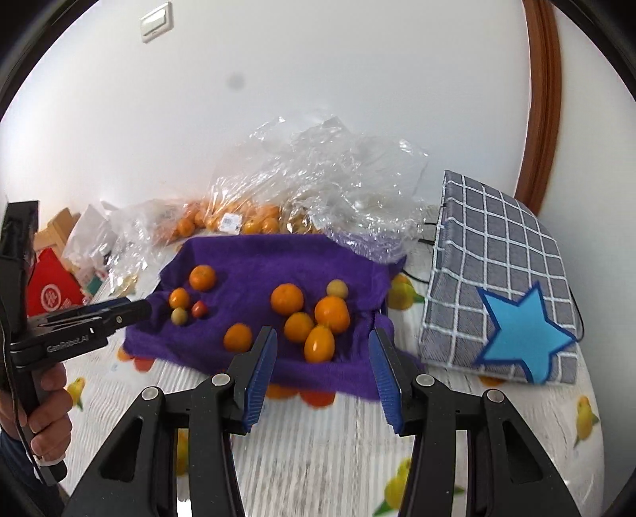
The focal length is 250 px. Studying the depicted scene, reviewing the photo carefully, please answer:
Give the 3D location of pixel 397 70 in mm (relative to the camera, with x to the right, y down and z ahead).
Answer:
(137, -366, 321)

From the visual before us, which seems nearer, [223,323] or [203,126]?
[223,323]

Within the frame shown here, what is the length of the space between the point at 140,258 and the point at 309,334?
0.381 metres

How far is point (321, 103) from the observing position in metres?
0.384

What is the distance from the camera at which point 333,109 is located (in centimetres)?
39.0

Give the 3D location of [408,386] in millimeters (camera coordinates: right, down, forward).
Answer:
(29, 39, 74)

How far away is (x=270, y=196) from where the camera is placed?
1.446ft

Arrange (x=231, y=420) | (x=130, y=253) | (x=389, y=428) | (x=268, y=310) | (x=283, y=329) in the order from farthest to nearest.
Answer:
(x=130, y=253)
(x=268, y=310)
(x=283, y=329)
(x=389, y=428)
(x=231, y=420)

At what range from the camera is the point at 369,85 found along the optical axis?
0.349 m

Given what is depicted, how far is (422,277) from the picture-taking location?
332mm

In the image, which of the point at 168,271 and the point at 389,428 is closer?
the point at 389,428

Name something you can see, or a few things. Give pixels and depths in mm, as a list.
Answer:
- blue star (525, 333): 215 mm

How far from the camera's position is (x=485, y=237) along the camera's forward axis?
30.7 cm

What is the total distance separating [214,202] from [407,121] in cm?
41.8

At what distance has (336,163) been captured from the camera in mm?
354

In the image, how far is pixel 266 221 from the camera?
1.406ft

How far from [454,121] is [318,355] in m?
0.485

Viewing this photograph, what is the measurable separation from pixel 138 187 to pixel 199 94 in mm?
328
